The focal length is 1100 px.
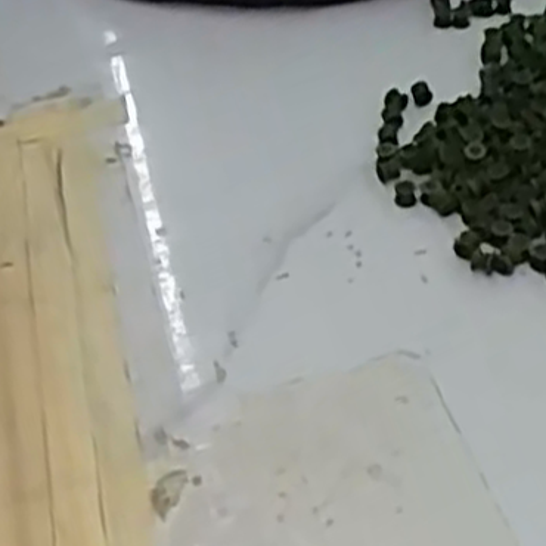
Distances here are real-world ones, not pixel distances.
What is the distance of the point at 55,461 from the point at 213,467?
42mm

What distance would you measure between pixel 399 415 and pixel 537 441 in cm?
3.9

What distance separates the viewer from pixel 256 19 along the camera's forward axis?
460 mm

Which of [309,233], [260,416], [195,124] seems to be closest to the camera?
[260,416]

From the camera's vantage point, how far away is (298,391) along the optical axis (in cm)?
32.2

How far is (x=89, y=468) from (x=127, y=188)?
0.123 m

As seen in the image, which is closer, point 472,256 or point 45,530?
point 45,530

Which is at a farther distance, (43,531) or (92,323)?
(92,323)

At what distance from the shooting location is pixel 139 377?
0.326 m

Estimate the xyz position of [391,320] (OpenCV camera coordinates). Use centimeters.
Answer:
(3.6, 1.5, 33.4)

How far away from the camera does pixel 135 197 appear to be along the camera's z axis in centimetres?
38.8

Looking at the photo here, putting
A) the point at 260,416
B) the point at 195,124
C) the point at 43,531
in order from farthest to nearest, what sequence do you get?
the point at 195,124
the point at 260,416
the point at 43,531

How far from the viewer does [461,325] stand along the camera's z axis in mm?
332

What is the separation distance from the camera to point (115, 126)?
0.414 m

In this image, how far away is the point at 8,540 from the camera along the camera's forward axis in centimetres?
28.3

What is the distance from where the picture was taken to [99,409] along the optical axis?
0.316 meters

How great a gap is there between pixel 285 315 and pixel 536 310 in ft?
0.252

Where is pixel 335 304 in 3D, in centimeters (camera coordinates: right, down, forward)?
(2.0, 1.0, 34.3)

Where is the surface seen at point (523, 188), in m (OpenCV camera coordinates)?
(0.082, -0.028, 0.355)

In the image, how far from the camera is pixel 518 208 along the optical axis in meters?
0.351

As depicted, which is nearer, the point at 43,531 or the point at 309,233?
the point at 43,531

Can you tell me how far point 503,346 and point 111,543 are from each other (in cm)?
12.6

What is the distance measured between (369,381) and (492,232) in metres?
0.067
